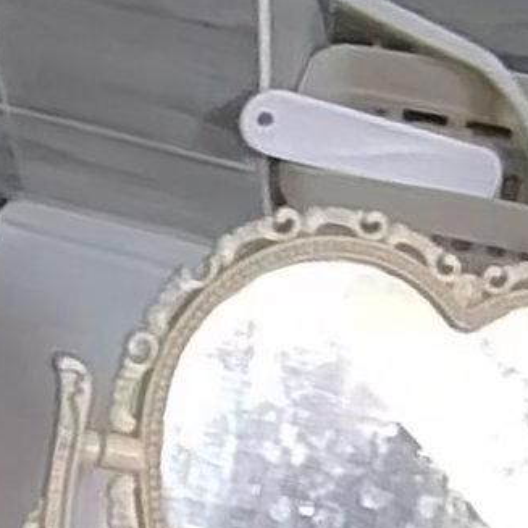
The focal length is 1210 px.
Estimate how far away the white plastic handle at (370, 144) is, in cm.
67.9
